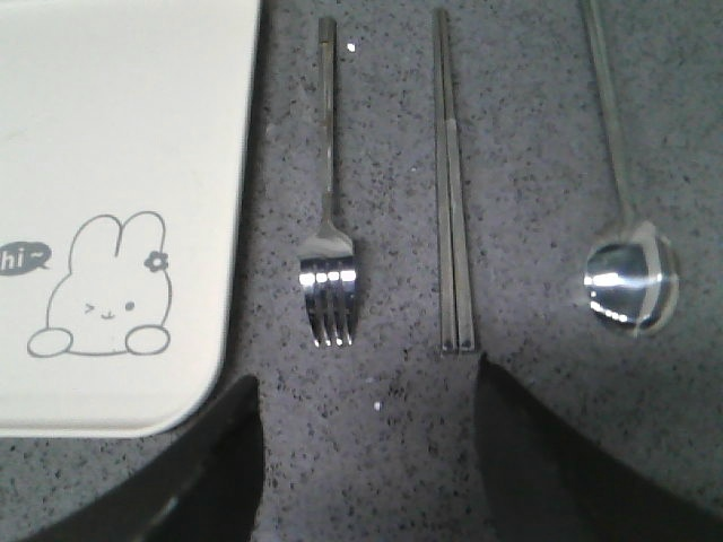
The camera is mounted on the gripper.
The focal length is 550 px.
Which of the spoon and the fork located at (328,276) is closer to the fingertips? Closer one's the fork.
